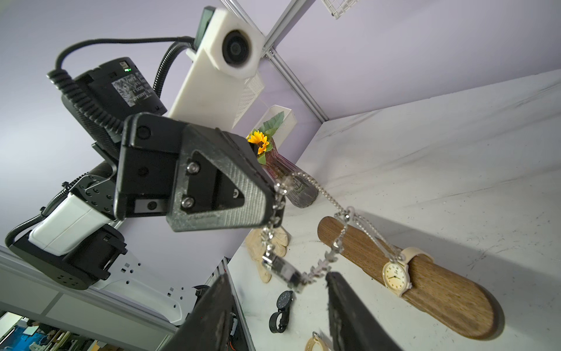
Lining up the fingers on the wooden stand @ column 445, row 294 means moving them 17.5 centimeters right and 11.1 centimeters down.
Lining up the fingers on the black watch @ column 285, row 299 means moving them 1.6 centimeters right and 34.8 centimeters down.
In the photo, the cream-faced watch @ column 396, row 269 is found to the right of the gripper.
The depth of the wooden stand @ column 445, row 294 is 20.5 centimeters.
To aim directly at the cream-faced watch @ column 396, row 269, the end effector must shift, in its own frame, down.
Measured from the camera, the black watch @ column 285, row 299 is 44.1 centimeters away.
